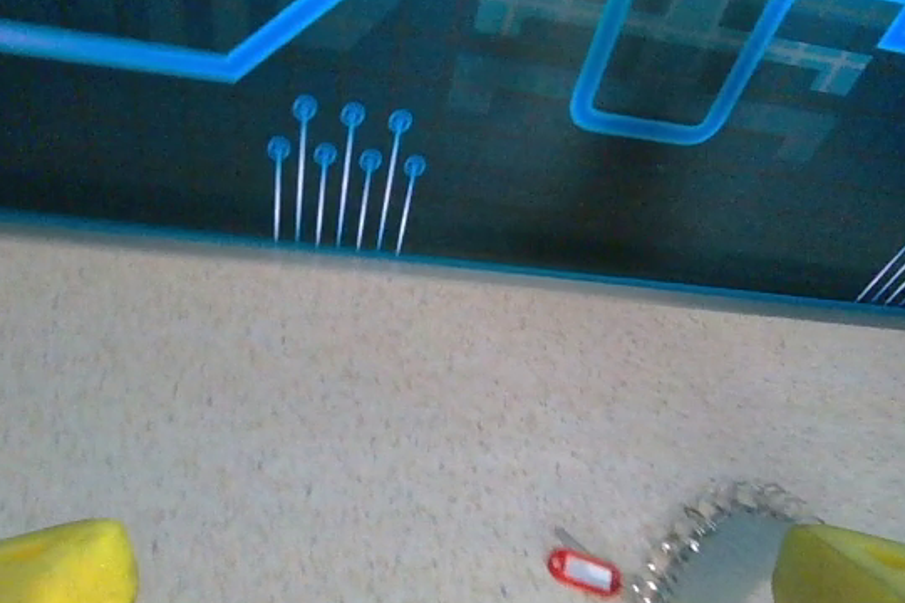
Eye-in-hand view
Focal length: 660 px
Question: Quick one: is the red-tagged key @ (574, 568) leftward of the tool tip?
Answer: No.

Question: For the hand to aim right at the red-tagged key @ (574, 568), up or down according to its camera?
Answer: Down.

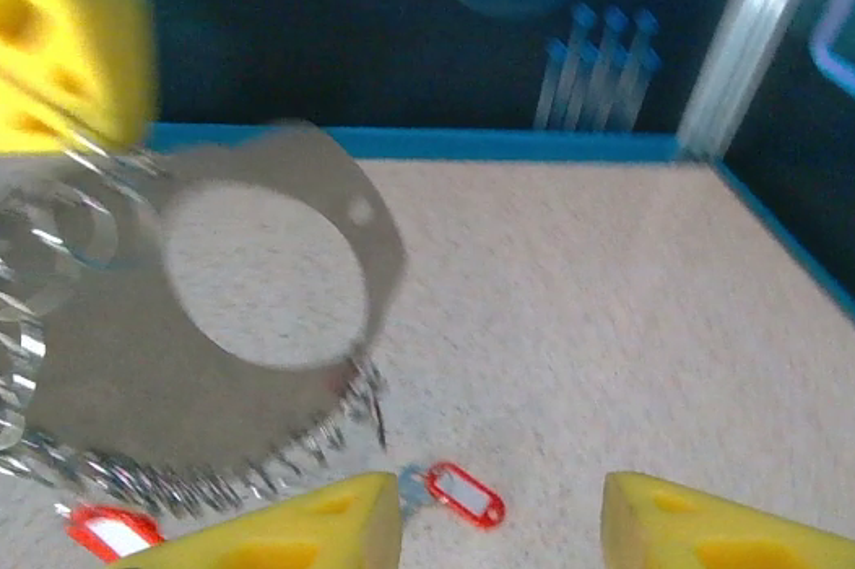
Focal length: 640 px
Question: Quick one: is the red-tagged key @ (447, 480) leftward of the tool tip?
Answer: Yes.

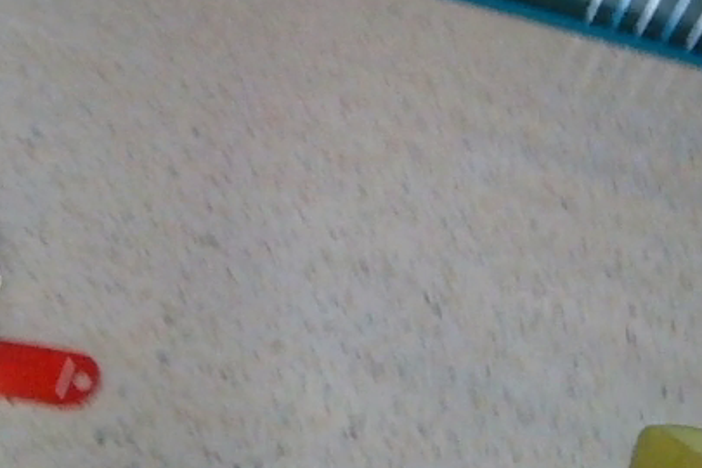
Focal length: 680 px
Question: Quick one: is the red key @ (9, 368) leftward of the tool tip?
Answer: Yes.

